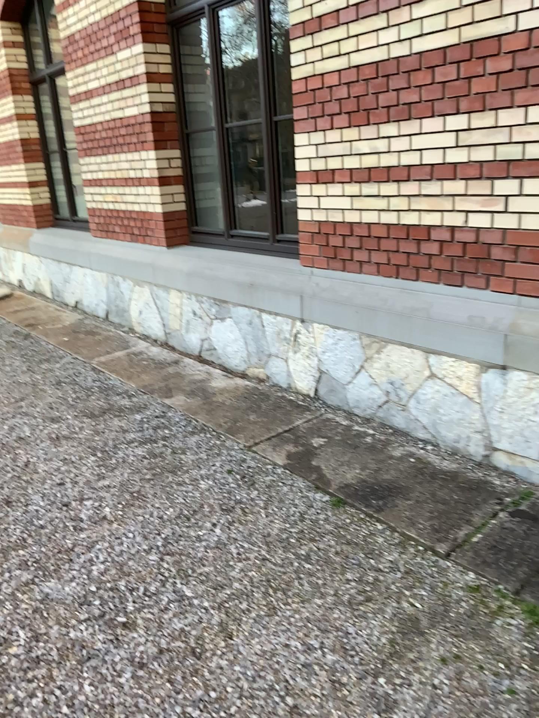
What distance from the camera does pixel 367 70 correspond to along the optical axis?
116 inches

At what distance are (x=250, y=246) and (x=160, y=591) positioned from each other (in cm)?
313

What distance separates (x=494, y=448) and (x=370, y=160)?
5.18 ft

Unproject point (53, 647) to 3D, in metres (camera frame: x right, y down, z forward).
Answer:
(-0.73, 1.01, 2.02)

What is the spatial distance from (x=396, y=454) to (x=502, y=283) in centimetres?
99

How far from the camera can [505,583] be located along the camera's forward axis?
2127 mm

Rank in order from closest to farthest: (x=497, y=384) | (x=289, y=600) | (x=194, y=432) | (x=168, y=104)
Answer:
(x=289, y=600), (x=497, y=384), (x=194, y=432), (x=168, y=104)

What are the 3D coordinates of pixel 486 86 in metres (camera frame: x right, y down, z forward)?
(0.92, -1.12, 2.52)

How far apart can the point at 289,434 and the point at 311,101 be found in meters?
1.86

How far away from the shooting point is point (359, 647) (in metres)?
1.90

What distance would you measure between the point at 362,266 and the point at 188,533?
5.63 ft

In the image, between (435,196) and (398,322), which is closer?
(435,196)

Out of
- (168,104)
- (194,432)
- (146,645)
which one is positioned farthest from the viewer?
(168,104)

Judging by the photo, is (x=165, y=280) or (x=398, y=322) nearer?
(x=398, y=322)

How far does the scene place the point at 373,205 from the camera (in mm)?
3143

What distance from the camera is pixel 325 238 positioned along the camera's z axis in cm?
351

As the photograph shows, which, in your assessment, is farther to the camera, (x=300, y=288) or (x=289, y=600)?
(x=300, y=288)

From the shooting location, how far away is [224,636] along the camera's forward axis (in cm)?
198

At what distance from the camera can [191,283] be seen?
4531 mm

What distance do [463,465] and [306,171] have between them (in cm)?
184

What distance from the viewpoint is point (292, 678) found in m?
1.81

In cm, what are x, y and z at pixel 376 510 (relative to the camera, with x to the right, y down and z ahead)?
(47, 70, 260)

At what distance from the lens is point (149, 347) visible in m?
4.81
